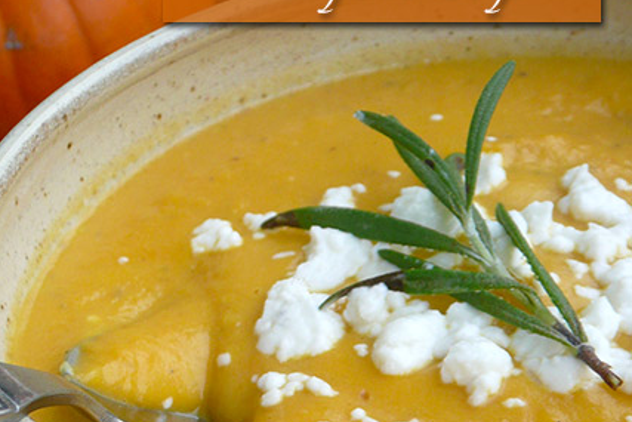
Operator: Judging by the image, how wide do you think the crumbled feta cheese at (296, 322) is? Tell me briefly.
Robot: I'd put it at 0.5 inches.
